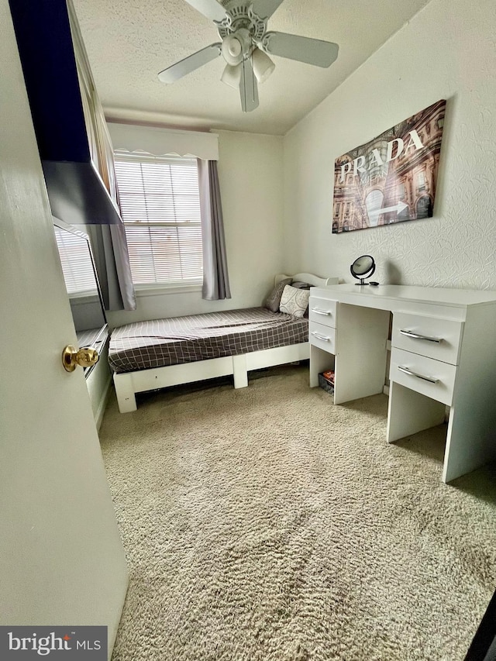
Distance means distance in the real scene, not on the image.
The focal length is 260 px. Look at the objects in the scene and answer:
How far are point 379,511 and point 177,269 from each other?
2.83m

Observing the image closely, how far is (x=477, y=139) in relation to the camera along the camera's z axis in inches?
55.8

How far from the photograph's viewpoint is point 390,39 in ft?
5.70

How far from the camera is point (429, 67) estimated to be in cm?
157

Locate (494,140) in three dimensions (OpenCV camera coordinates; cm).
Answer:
(128, -98, 136)

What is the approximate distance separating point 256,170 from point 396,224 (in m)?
1.91

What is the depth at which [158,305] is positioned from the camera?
3.06m

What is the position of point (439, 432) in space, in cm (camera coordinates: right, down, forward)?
(123, 66, 169)

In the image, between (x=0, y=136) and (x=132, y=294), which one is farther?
(x=132, y=294)

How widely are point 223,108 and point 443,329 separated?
2707 millimetres

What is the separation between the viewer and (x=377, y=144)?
1.94 metres

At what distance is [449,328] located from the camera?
46.4 inches

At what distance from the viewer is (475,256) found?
4.95 ft

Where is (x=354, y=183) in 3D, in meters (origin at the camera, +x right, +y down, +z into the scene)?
(0.88, -1.22, 2.17)

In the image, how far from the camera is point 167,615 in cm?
87

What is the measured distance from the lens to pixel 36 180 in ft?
2.00

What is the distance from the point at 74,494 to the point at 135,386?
1521 millimetres

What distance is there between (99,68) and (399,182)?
2287 millimetres

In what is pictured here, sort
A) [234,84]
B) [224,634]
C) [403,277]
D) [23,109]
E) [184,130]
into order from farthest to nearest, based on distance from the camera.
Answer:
1. [184,130]
2. [403,277]
3. [234,84]
4. [224,634]
5. [23,109]

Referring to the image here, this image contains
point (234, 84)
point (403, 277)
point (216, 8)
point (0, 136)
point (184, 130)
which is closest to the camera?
point (0, 136)

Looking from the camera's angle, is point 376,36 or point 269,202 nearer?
point 376,36

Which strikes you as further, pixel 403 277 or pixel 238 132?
pixel 238 132

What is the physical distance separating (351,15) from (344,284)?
171 cm
